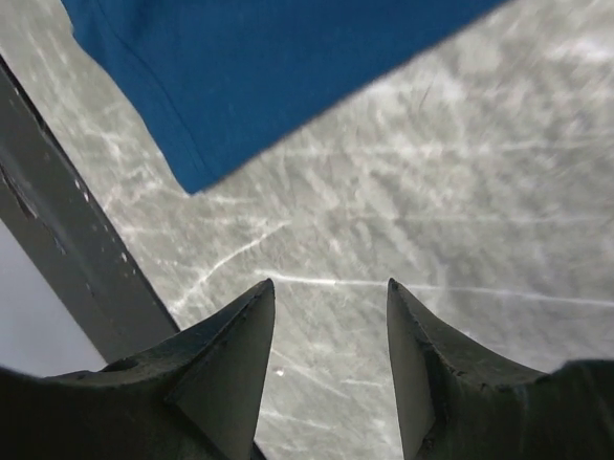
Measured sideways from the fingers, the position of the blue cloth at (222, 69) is 5.9 cm left.
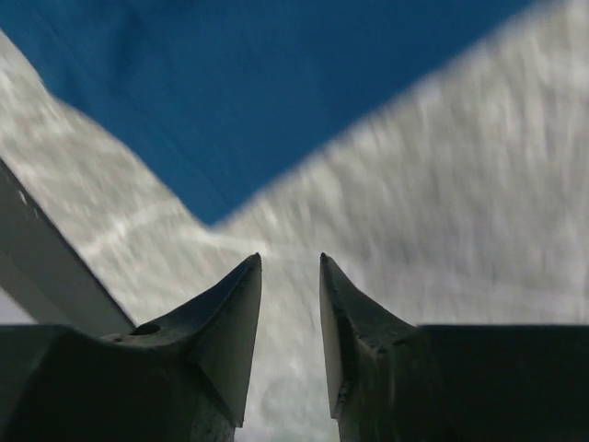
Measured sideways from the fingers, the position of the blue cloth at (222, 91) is 3.2 cm left.
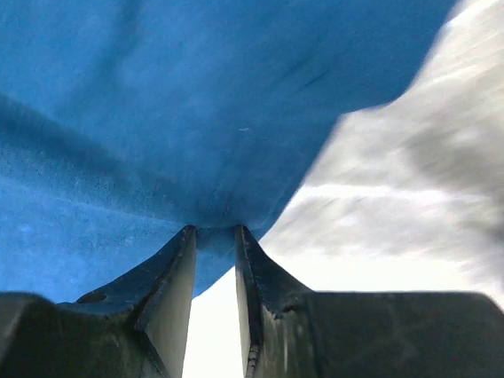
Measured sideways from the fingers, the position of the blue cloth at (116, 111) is 3.2 cm left.
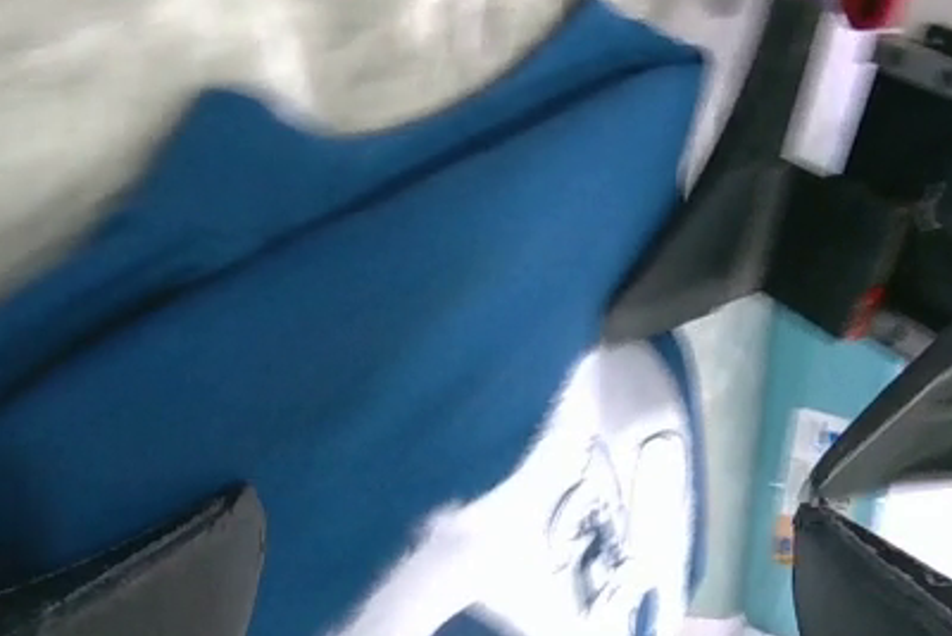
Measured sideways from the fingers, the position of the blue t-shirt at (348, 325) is 3.2 cm left.
